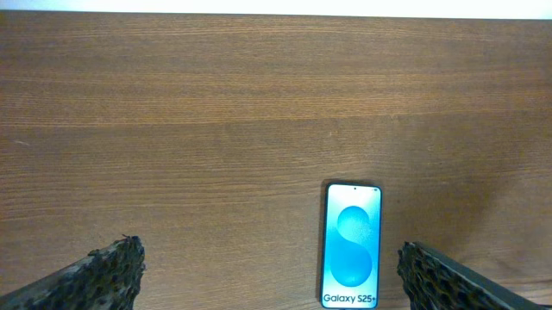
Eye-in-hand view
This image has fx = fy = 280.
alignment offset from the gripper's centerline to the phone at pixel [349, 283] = Right by 9 cm and down by 23 cm
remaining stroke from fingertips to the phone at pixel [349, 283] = 18 cm
